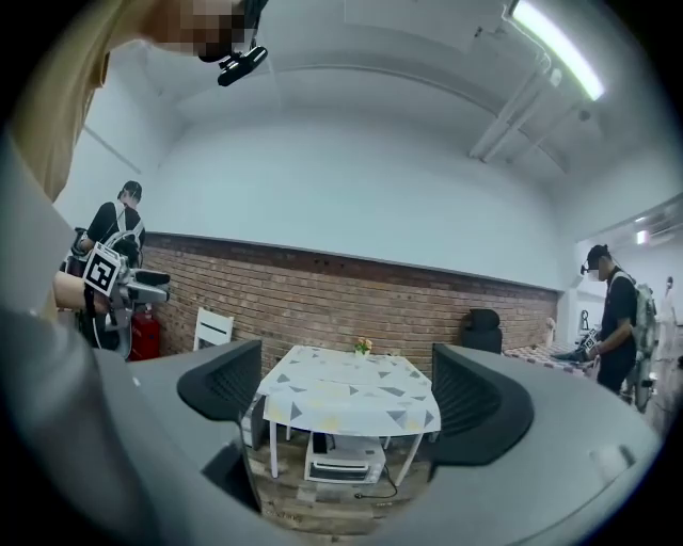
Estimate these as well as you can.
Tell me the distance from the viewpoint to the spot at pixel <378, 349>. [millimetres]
1067
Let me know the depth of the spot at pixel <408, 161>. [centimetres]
119
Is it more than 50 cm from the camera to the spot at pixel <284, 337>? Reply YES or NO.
YES
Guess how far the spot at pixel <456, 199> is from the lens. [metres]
1.14
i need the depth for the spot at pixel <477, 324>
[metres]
0.96
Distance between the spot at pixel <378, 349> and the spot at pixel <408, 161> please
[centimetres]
155
